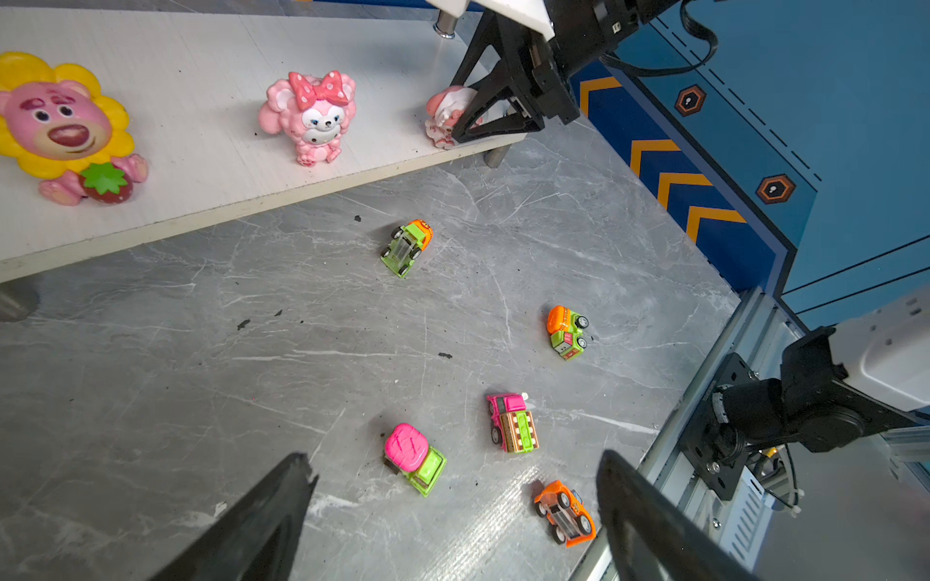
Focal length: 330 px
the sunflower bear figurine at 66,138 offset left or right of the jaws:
left by 198 millimetres
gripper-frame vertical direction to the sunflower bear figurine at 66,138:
up
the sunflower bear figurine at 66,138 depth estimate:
168 millimetres
